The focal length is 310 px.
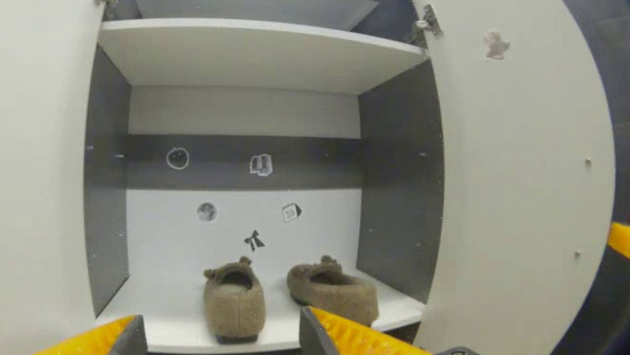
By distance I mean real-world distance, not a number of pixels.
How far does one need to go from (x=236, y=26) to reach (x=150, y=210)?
1.402ft

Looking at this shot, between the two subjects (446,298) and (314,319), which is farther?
(446,298)

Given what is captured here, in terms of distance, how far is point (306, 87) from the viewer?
0.621 metres

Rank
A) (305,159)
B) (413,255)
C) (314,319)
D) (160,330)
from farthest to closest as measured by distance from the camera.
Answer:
(305,159), (413,255), (160,330), (314,319)

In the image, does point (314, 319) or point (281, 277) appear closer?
point (314, 319)

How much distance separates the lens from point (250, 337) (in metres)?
0.353

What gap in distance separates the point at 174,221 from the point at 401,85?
1.773ft

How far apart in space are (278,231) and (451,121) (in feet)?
1.397

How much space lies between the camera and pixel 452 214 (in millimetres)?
424

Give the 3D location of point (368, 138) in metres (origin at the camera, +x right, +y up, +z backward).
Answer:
(0.123, 0.095, -0.671)

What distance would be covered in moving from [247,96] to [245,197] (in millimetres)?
241

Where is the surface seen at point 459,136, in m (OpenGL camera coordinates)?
(0.221, 0.062, -0.415)

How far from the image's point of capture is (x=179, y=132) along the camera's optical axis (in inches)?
21.58

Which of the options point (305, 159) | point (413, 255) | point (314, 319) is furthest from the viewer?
point (305, 159)

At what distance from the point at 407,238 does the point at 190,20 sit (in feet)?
1.732

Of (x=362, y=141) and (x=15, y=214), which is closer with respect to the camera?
(x=15, y=214)

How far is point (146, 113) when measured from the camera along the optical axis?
51.9 centimetres

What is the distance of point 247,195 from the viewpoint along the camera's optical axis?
0.611 metres

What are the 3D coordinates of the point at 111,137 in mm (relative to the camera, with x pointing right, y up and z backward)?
(-322, 73, -400)

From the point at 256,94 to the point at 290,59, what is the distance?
6.54 inches

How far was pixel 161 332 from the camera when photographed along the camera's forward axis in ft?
1.097

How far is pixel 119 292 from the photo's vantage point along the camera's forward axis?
1.410 feet

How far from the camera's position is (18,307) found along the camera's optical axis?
0.435ft
